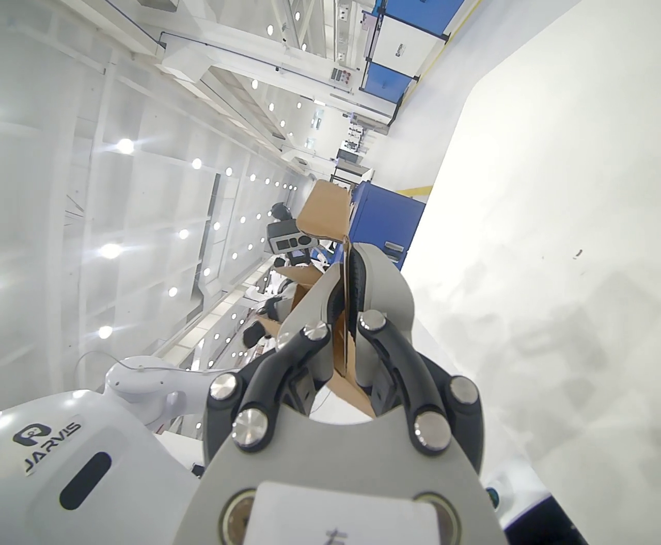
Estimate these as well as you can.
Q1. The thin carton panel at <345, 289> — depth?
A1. 11.6 cm.

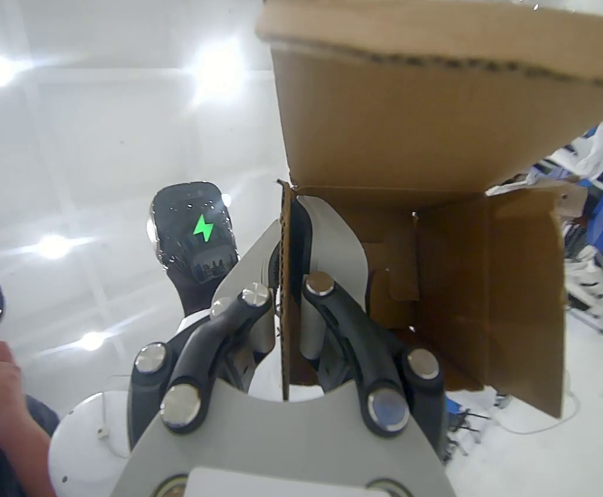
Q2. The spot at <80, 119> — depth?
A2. 313.0 cm.

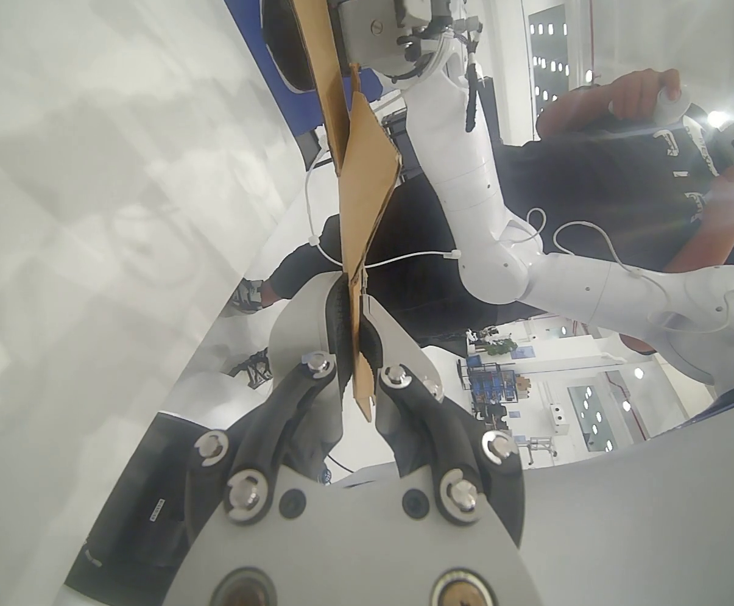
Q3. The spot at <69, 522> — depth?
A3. 13.8 cm.

